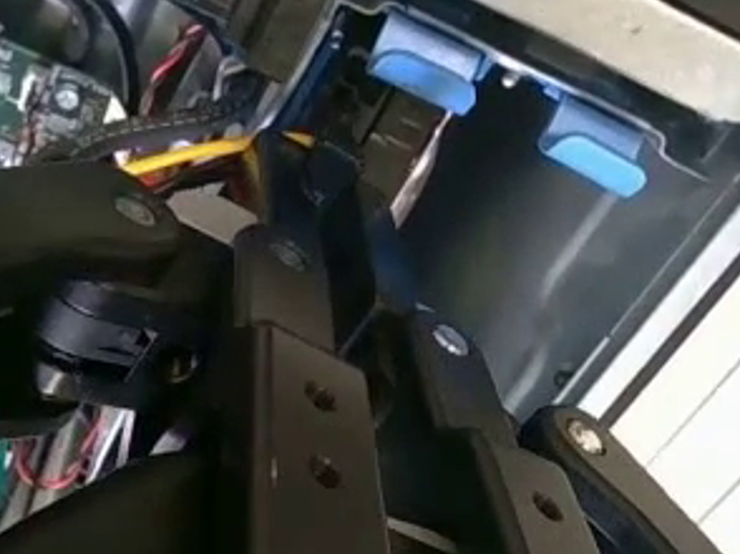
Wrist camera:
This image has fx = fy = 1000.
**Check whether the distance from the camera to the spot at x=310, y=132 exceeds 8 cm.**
yep

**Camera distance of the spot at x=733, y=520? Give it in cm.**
approx. 43.5 cm

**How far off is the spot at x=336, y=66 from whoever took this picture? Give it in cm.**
approx. 15.8 cm

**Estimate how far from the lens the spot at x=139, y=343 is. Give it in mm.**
approx. 106 mm

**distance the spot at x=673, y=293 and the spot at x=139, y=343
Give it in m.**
approx. 0.096 m

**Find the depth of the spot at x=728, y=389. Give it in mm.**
approx. 396 mm

